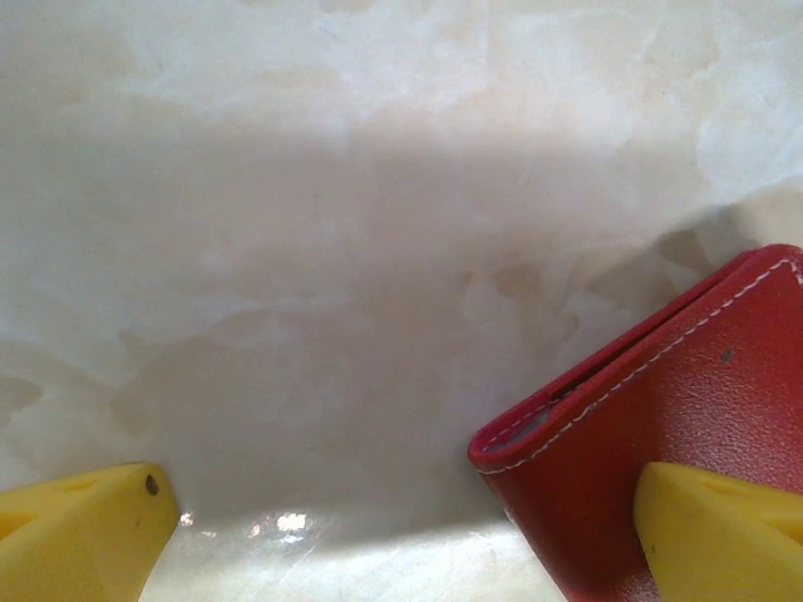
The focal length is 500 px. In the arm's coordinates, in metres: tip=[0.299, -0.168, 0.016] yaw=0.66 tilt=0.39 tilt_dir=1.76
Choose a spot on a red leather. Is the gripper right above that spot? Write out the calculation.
Red leather: pixel (698, 388)
Where the gripper would land: (392, 472)
Error right in the image ≈ 0.055 m
Error up in the image ≈ 0.020 m
Image right, in the arm's axes = (cos(yaw), sin(yaw)) = (cos(0.66), sin(0.66)) = (0.790, 0.613)
Image up, in the arm's axes = (-sin(yaw), cos(yaw)) = (-0.613, 0.790)
Move = error right × image right + error up × image up = 0.055 × (0.790, 0.613) + 0.020 × (-0.613, 0.790) = (0.031, 0.050) m
Target = tip + move = (0.299, -0.168) + (0.031, 0.050) = (0.330, -0.118) m
Distance to move = √(0.031² + 0.050²) = 0.059 m
Lined up (within 0.02 m)? 0.059 ≥ 0.02, so no
